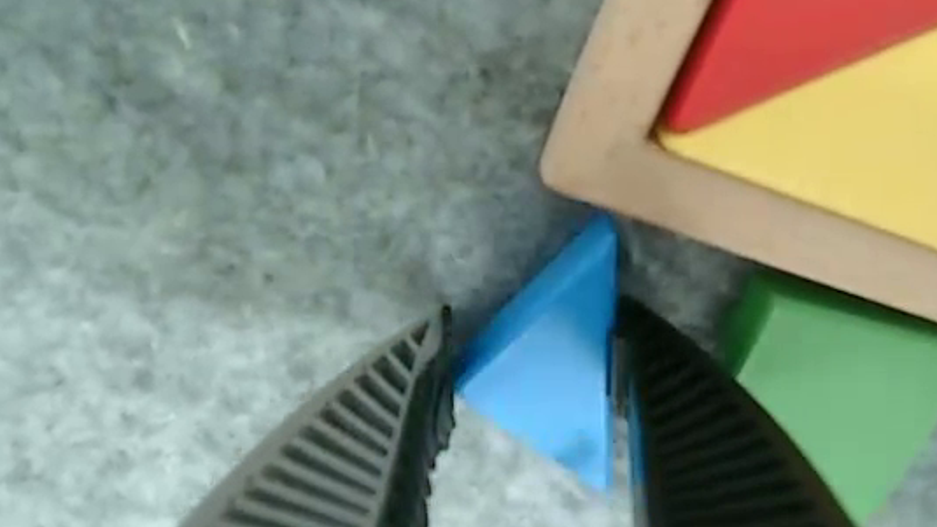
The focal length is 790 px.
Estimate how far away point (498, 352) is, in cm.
11.2
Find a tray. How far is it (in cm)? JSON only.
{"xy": [641, 9], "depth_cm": 9.0}
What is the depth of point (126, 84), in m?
0.10
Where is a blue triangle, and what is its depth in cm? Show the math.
Location: (554, 361)
Edges: (465, 347), (611, 352)
Size in pixels = √((611 - 465)² + (352 - 347)²) = 146 px
Real size ≈ 2.2 cm
Depth = focal length · real size / size in pixels = 790 · 2.2 / 146 = 11.9 cm
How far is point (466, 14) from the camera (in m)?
0.10
